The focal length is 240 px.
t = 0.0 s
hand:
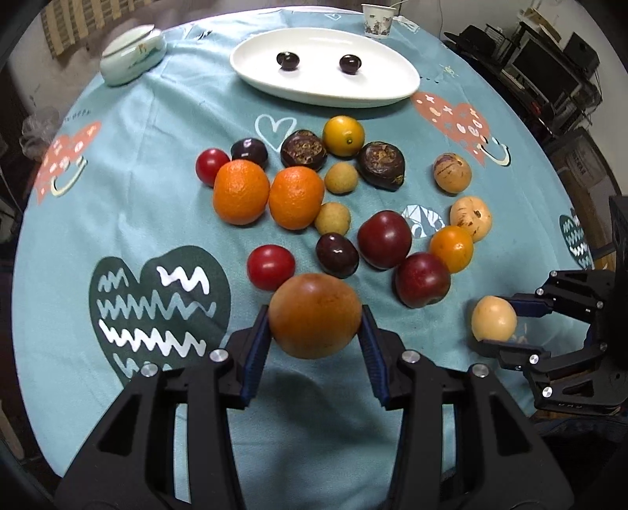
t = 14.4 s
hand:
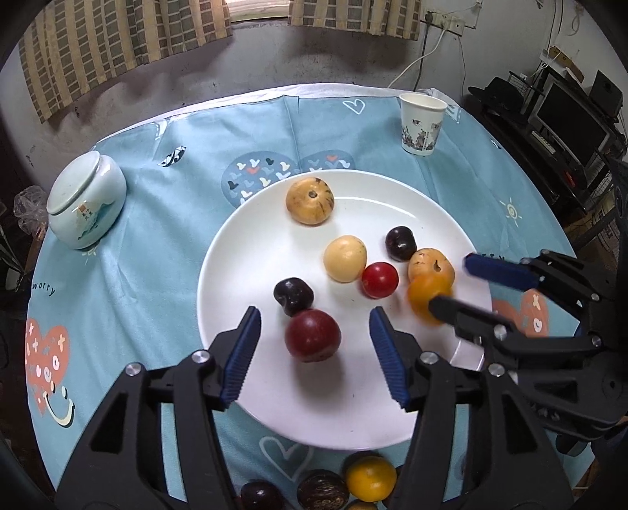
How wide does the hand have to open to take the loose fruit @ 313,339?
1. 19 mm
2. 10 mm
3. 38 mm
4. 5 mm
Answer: 3
